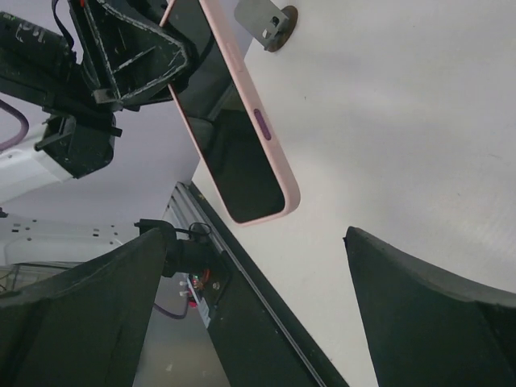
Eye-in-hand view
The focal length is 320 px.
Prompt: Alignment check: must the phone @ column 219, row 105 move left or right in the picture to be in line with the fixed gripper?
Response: Right.

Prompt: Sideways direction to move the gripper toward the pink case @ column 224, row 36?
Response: Left.

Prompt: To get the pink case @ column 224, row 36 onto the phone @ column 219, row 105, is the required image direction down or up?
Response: Down.

